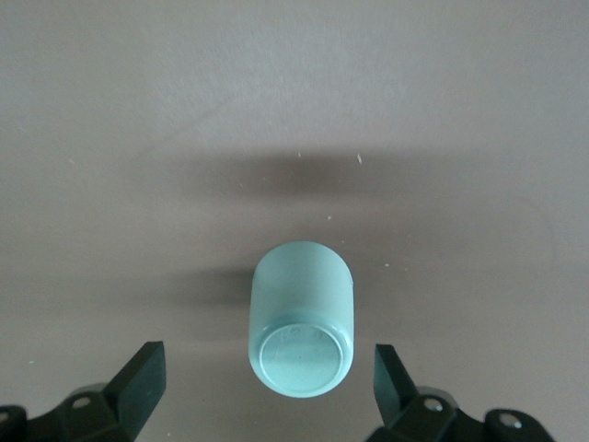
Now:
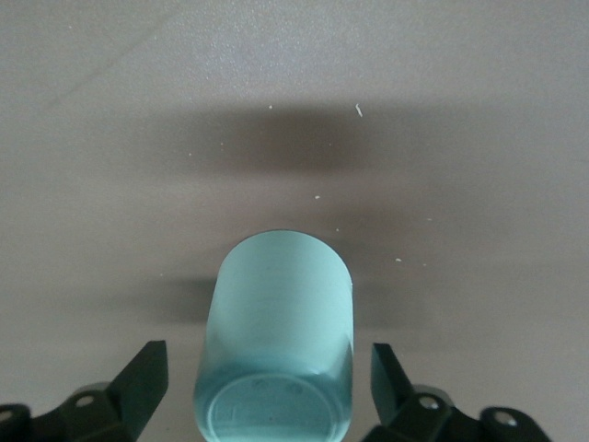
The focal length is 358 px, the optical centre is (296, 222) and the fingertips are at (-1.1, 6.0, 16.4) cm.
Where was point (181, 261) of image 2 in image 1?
[227, 262]
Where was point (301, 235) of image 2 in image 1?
[317, 245]
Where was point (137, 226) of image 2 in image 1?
[197, 234]
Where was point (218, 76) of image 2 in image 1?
[264, 134]
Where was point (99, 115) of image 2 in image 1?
[180, 156]
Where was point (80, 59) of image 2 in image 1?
[173, 119]
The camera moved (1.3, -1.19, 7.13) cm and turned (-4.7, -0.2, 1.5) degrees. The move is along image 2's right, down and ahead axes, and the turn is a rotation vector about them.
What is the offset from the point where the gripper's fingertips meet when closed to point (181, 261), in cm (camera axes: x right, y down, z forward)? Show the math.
In image 1: (227, 262)
Lens distortion: small
Without the rotation = (227, 262) rotated by (4.7, 0.2, -1.5) degrees = (229, 234)
Parallax in x = 229 - 181 = 48 px
Pixels from centre = 229 - 296 = -67 px
Depth = (focal length * move right - pixels from centre * move ahead) / parallax = (358 * 1.3 - (-67) * 7.13) / 48 = (465.4 - (-477.71)) / 48 = 943.11 / 48 = 19.6 cm
Right of the camera = (x - centre x) * depth / focal length = (181 - 296) * 19.6 / 358 = -6.3 cm
Down from the camera = (y - centre y) * depth / focal length = (261 - 222) * 19.6 / 358 = 2.1 cm
Offset = (right, down, depth) - fingertips = (-6.3, 2.1, 19.6) - (-1.1, 6.0, 16.4) = (-5.2, -3.9, 3.2) cm
Would closing now pinch that exact spot? no
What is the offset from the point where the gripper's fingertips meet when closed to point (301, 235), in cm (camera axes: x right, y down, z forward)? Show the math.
In image 1: (317, 245)
Lens distortion: small
Without the rotation = (317, 245) rotated by (4.7, 0.2, -1.5) degrees = (318, 215)
Parallax in y = 215 - 235 = -20 px
Pixels from centre = 215 - 222 = -7 px
Depth = (focal length * move down - pixels from centre * move ahead) / parallax = (358 * (-1.19) - (-7) * 7.13) / (-20) = (-426.02 - (-49.91)) / (-20) = -376.11 / (-20) = 18.8 cm
Right of the camera = (x - centre x) * depth / focal length = (301 - 296) * 18.8 / 358 = 0.3 cm
Down from the camera = (y - centre y) * depth / focal length = (235 - 222) * 18.8 / 358 = 0.7 cm
Offset = (right, down, depth) - fingertips = (0.3, 0.7, 18.8) - (-1.1, 6.0, 16.4) = (1.4, -5.3, 2.4) cm
Would closing now pinch that exact spot? no
